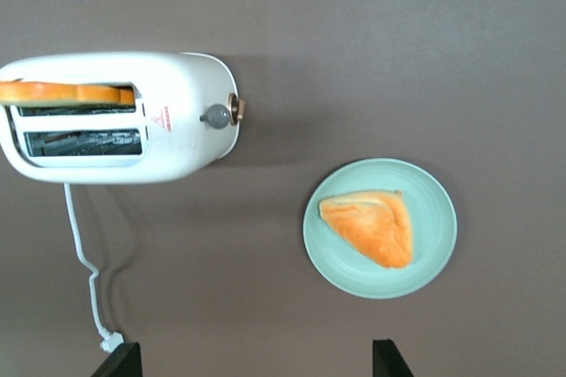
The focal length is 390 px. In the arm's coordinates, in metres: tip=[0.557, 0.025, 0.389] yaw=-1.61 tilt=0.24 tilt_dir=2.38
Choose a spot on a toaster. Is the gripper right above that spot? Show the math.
Toaster: pixel (118, 115)
Spot straight below the gripper: (325, 155)
Gap right in the picture ≈ -0.193 m
Gap up in the picture ≈ 0.067 m
Picture right, in the arm's axes = (cos(yaw), sin(yaw)) = (cos(-1.61), sin(-1.61)) = (-0.039, -0.999)
Picture up, in the arm's axes = (-sin(yaw), cos(yaw)) = (0.999, -0.039)
Move = gap right · picture right + gap up · picture up = -0.193 · (-0.039, -0.999) + 0.067 · (0.999, -0.039) = (0.074, 0.190) m
New position = tip + move = (0.557, 0.025) + (0.074, 0.190) = (0.631, 0.215) m
Distance to move = √(0.074² + 0.190²) = 0.204 m
Lined up (within 0.02 m)? 0.204 ≥ 0.02, so no
